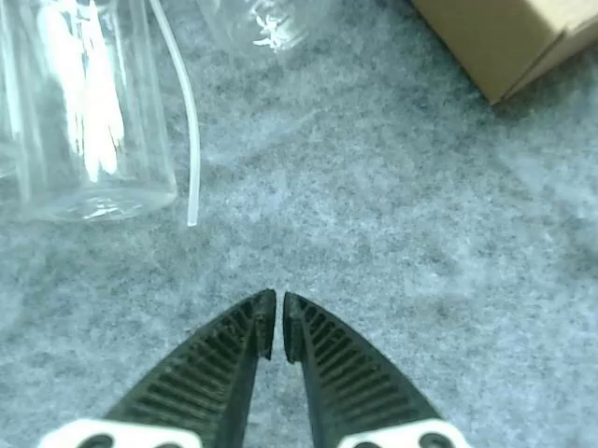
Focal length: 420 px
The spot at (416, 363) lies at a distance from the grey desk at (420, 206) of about 51 millimetres.
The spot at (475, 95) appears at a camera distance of 148 millimetres.
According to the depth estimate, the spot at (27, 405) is 135 millimetres from the camera.
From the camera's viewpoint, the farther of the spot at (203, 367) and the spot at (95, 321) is the spot at (95, 321).
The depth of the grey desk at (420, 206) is 143 millimetres.
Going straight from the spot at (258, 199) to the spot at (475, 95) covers 84 millimetres.
